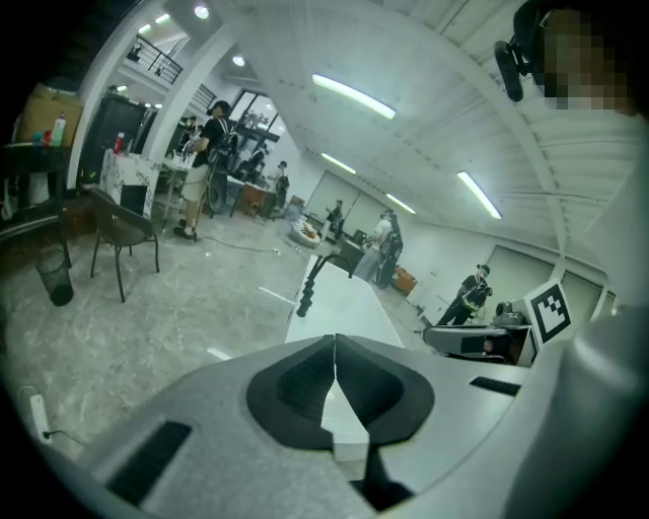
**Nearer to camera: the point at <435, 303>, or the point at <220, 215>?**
The point at <220, 215>.

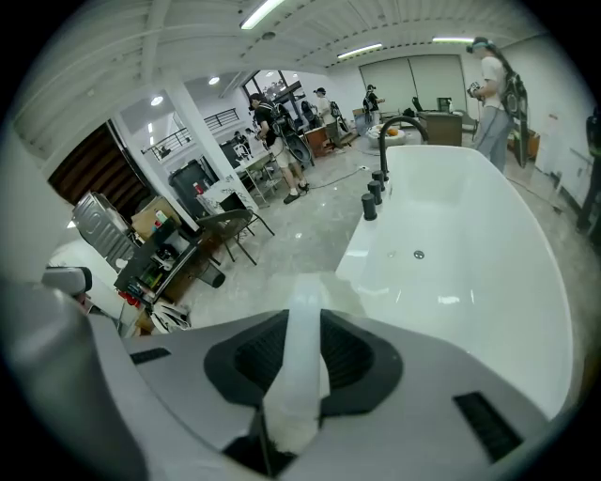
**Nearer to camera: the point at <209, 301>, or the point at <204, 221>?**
The point at <204, 221>.

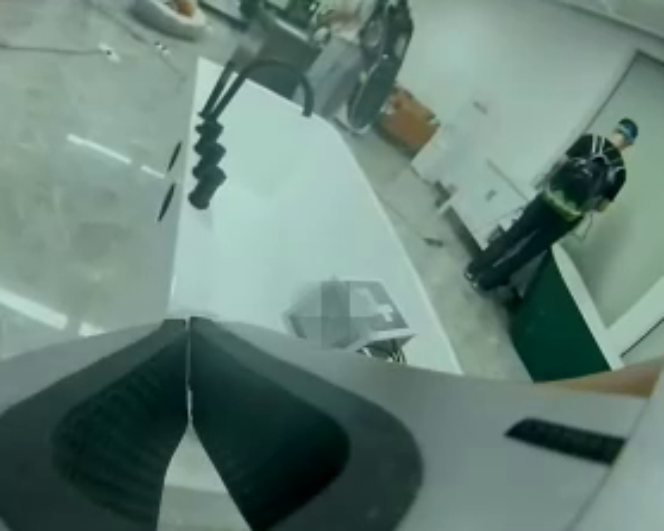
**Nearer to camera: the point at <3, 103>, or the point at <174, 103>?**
The point at <3, 103>.

